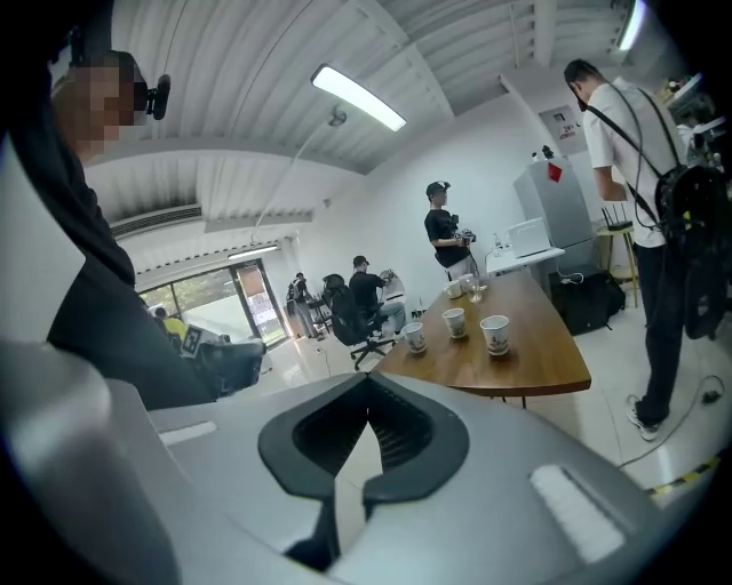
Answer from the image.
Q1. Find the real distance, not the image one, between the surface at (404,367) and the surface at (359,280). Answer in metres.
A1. 1.684

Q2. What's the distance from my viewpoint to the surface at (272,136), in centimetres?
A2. 147.8

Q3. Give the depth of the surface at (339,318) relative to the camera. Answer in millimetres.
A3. 1906

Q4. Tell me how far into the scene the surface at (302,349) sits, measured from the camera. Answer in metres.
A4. 3.407

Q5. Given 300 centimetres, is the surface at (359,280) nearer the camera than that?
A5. yes

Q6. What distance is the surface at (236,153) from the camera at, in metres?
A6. 1.290

